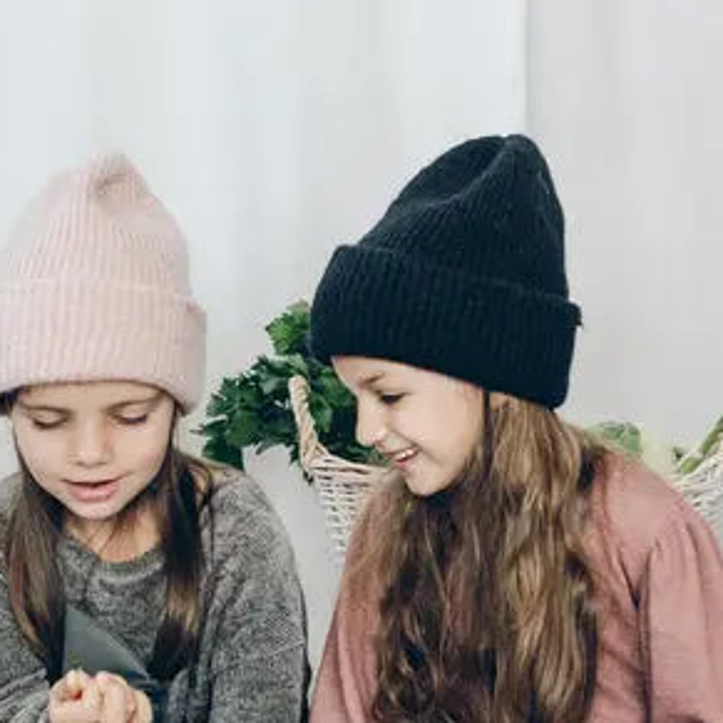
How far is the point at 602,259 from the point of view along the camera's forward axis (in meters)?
2.23

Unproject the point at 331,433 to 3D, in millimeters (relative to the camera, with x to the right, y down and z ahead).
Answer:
(-30, 72, 1878)

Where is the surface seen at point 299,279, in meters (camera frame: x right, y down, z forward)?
(-0.07, -0.10, 2.19)

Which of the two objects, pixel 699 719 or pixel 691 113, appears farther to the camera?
pixel 691 113

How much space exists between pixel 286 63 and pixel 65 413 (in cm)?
72

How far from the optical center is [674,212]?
222 cm

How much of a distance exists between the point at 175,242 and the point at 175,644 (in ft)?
1.16

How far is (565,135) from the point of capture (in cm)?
223

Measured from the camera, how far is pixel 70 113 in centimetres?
215

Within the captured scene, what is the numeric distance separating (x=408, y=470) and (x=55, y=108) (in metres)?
0.81

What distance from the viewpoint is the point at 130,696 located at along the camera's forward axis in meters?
1.46

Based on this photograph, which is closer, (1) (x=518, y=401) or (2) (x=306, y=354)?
(1) (x=518, y=401)

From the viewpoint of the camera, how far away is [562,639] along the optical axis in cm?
154

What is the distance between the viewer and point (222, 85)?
2.16 m

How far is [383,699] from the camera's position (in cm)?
157

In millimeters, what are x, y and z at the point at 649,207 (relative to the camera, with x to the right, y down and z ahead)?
(337, -180, 2222)

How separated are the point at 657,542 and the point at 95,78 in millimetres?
947

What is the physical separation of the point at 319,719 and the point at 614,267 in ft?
2.74

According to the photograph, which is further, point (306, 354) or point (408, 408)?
point (306, 354)

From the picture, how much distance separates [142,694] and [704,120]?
1.05 metres

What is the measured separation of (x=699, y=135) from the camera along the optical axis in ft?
7.24
